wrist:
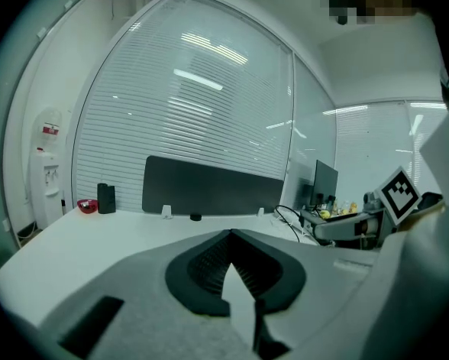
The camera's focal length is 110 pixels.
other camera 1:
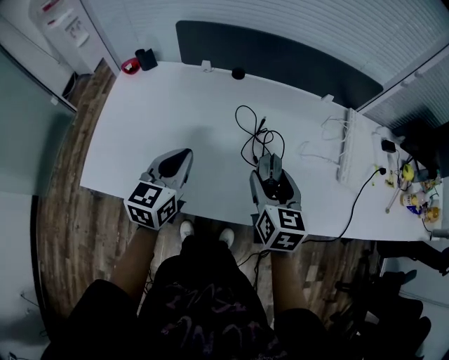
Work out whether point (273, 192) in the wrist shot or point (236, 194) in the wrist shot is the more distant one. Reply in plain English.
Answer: It would be point (273, 192) in the wrist shot.
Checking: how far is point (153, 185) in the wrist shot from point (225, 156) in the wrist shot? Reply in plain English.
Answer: Approximately 0.352 m.
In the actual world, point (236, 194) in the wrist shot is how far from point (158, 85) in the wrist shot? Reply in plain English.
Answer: It's about 0.637 m.
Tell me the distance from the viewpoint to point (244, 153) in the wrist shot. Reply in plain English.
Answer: 0.603 m or so.
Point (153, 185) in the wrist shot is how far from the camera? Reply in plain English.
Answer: Roughly 0.417 m from the viewpoint.
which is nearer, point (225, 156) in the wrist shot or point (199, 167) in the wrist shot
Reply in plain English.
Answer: Should be point (199, 167) in the wrist shot.
